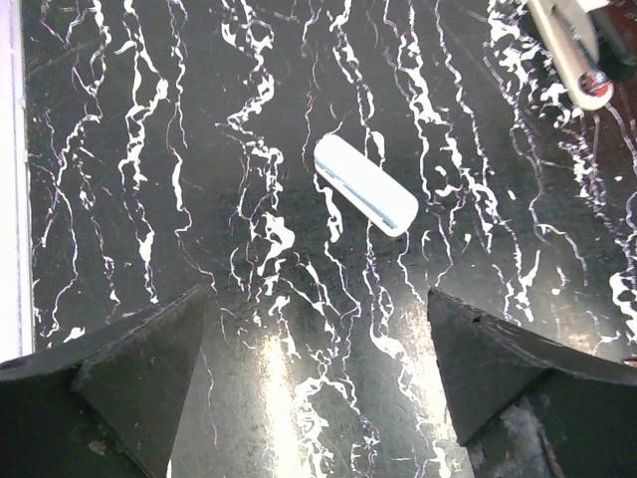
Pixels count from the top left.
With 2.7 inches more along my pointing direction, would I still be short of the slim white bar at x=376, y=194?
a. Yes
b. No
Answer: a
How much approach distance remains between the fingertips and the stapler at x=589, y=35?
a. 11.0 inches
b. 17.1 inches
Answer: a
Tell me the sideways distance I'd have to cover to line up with the slim white bar at x=376, y=194.
a. 1.9 inches to the right
b. 1.9 inches to the left
Answer: a
Determine whether the stapler at x=589, y=35 is positioned to the right of the gripper in the frame.
a. Yes
b. No
Answer: a
